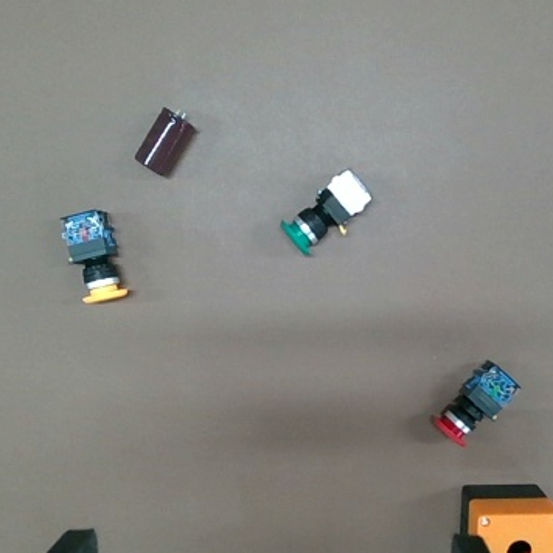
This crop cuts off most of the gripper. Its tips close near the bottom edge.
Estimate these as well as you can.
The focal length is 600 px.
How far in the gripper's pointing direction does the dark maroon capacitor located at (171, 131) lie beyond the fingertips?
~36.9 cm
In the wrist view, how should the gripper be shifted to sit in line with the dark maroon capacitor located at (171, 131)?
11.1 cm to the left and 18.6 cm up
